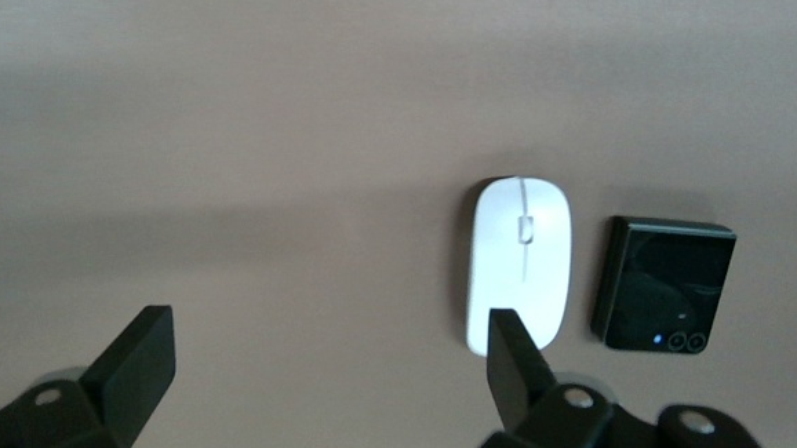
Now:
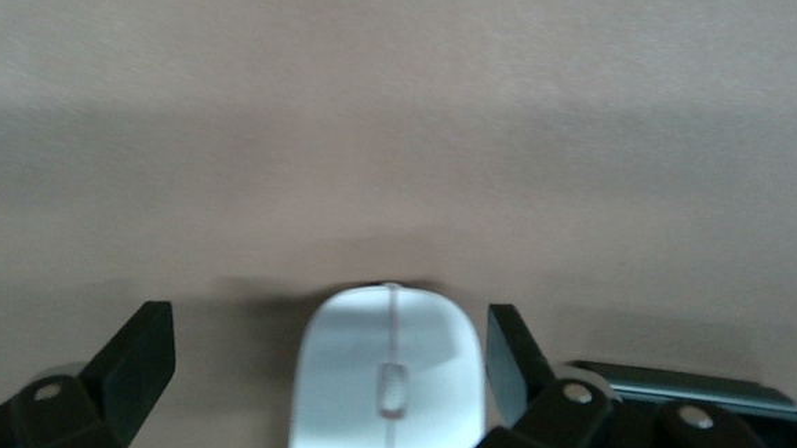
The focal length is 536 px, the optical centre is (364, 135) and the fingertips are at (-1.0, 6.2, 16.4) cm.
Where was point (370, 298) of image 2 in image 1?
[509, 182]
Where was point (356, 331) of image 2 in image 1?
[504, 200]
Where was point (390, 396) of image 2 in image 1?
[525, 233]
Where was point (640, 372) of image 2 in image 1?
[648, 220]
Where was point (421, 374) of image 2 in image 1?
[540, 219]
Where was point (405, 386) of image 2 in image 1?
[532, 226]
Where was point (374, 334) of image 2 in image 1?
[513, 200]
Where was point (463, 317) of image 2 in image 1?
[561, 191]
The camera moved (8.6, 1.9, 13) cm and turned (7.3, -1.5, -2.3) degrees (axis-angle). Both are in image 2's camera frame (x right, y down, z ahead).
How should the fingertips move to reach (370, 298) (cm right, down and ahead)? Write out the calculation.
Match in image 1: (509, 182)
Lens distortion: small
With the camera's turn undone = (509, 182) rotated by (-7.3, 1.5, 2.3) degrees = (524, 259)
Disparity in x = 524 − 370 = 154 px
Pixels from centre = 524 − 364 = 160 px
Depth = (focal length × move right − pixels from centre × move ahead) ÷ disparity = (536 × 8.6 − 160 × 13) ÷ 154 = (4609.6 − 2080) ÷ 154 = 2529.6 ÷ 154 = 16.4 cm
Right of the camera = (x − centre x) × depth ÷ focal length = (370 − 364) × 16.4 ÷ 536 = 0.2 cm
Down from the camera = (y − centre y) × depth ÷ focal length = (298 − 135) × 16.4 ÷ 536 = 5.0 cm
Offset = (right, down, depth) − fingertips = (0.2, 5.0, 16.4) − (-1.0, 6.2, 16.4) = (1.2, -1.2, 0.0) cm
Would closing now pinch that exact spot? maybe
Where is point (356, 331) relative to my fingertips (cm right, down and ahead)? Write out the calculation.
Match in image 1: (504, 200)
Lens distortion: small
With the camera's turn undone = (504, 200) rotated by (-7.3, 1.5, 2.3) degrees = (519, 278)
Disparity in x = 519 − 356 = 163 px
Pixels from centre = 519 − 364 = 155 px
Depth = (focal length × move right − pixels from centre × move ahead) ÷ disparity = (536 × 8.6 − 155 × 13) ÷ 163 = (4609.6 − 2015) ÷ 163 = 2594.6 ÷ 163 = 15.9 cm
Right of the camera = (x − centre x) × depth ÷ focal length = (356 − 364) × 15.9 ÷ 536 = -0.2 cm
Down from the camera = (y − centre y) × depth ÷ focal length = (331 − 135) × 15.9 ÷ 536 = 5.8 cm
Offset = (right, down, depth) − fingertips = (-0.2, 5.8, 15.9) − (-1.0, 6.2, 16.4) = (0.8, -0.4, -0.5) cm
Would closing now pinch that exact spot? yes
